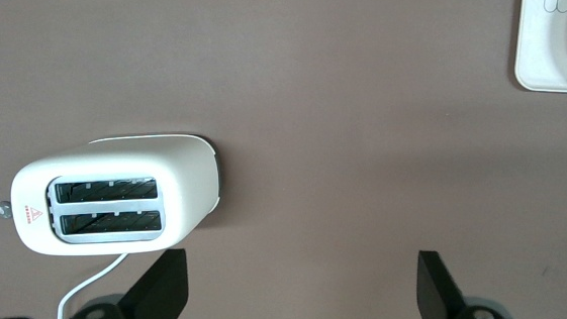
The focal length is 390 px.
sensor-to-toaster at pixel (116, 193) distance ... 51.7 cm.
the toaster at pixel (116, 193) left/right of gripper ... Left.
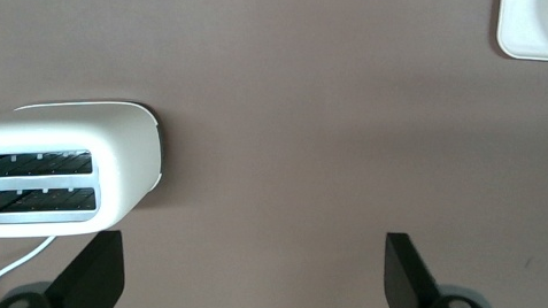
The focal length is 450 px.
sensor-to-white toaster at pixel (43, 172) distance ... 50.8 cm.
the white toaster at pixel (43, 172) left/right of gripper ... Left.
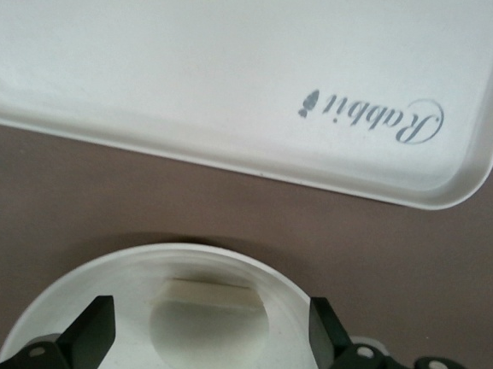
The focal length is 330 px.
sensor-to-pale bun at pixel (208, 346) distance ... 17.7 cm.
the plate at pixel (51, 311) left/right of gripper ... Left.
